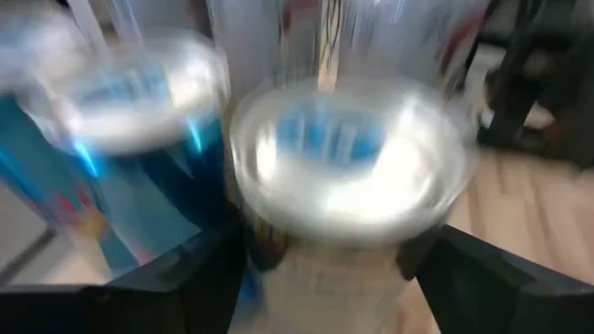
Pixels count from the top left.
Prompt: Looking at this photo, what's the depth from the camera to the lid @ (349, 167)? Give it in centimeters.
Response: 8.5

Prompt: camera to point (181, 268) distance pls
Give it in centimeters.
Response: 6.4

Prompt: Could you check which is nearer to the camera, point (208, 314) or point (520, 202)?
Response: point (208, 314)

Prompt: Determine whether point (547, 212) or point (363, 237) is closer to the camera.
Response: point (363, 237)

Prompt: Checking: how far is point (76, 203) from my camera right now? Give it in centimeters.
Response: 12.3

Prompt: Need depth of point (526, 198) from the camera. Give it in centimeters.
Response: 40.6

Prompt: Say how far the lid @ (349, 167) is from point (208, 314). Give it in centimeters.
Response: 5.1

